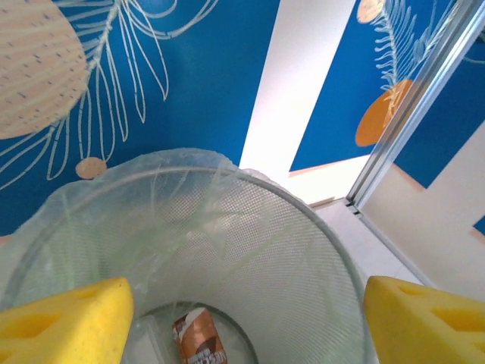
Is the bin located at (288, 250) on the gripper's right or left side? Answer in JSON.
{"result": "right"}
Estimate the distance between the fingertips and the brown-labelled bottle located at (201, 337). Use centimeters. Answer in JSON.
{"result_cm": 35.3}
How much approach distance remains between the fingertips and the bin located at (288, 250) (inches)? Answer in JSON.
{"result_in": 7.3}
